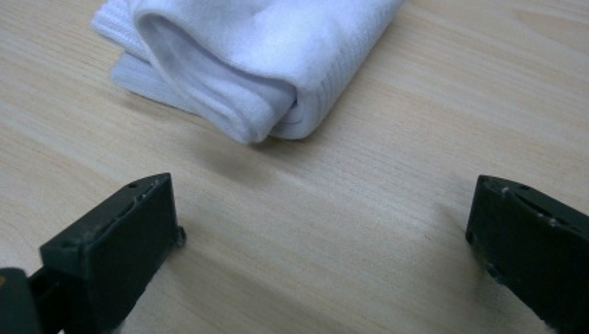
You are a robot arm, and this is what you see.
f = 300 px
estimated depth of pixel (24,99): 12.2 cm
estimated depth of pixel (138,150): 11.2 cm
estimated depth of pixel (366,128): 11.5 cm
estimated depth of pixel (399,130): 11.5 cm
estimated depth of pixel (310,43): 9.0 cm
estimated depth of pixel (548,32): 13.4 cm
